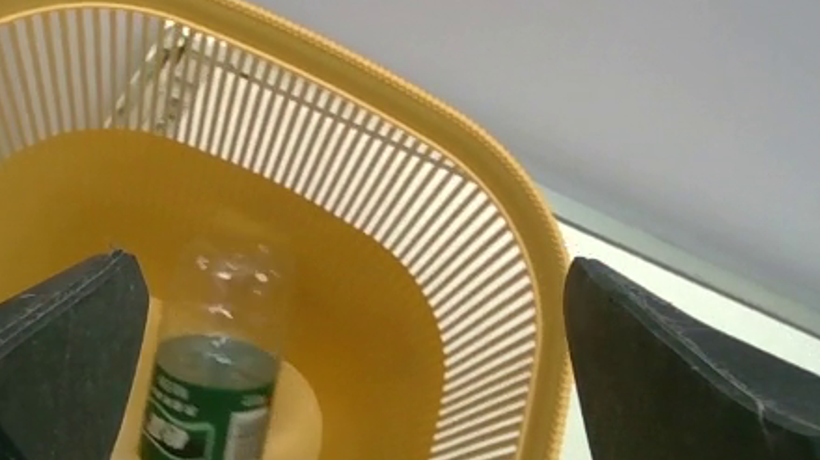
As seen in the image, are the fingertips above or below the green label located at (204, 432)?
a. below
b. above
b.
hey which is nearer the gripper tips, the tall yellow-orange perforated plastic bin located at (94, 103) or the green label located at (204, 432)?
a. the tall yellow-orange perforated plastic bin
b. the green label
a.
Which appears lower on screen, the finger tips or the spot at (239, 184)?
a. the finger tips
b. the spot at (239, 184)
a.
